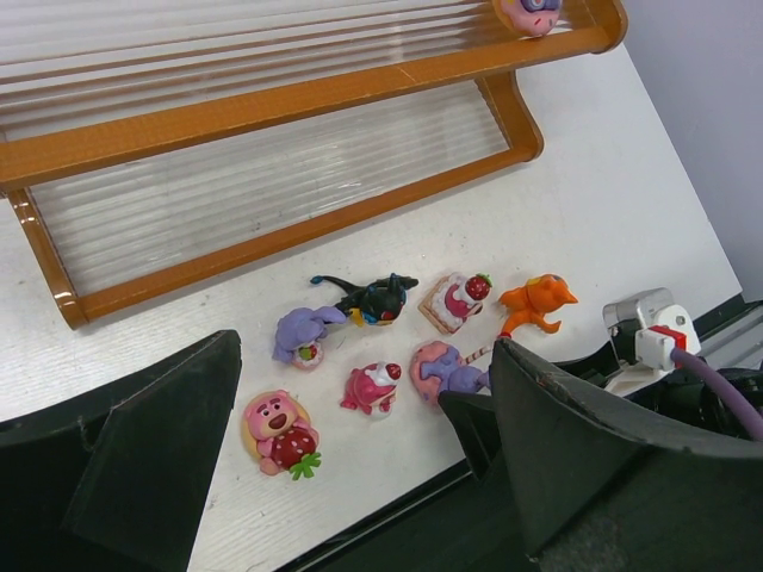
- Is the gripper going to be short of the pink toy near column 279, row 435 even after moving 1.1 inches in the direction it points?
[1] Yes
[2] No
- [1]
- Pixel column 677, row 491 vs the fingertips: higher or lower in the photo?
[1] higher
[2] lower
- [2]
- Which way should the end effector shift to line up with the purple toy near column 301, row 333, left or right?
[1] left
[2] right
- [1]
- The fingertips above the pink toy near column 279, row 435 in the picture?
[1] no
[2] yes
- [2]
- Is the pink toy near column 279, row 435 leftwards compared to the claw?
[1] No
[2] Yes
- [2]
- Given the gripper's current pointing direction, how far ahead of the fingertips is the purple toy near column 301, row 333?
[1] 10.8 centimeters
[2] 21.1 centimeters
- [1]
